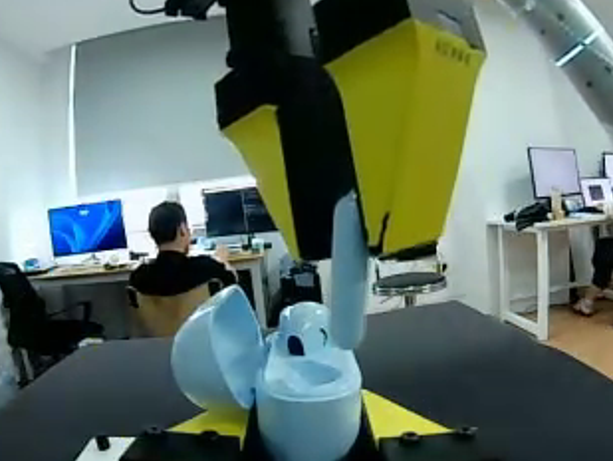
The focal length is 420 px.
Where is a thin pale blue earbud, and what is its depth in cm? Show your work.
Pixel: (344, 273)
Endpoints: (344, 348), (355, 194)
Apparent size = sqrt((355 - 344)^2 + (348 - 194)^2) = 154 px
True size: about 3.1 cm
Depth = focal length * true size / apparent size = 420 * 3.1 / 154 = 8.5 cm
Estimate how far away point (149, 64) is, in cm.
273.6
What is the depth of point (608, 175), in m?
2.58
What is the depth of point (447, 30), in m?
0.06
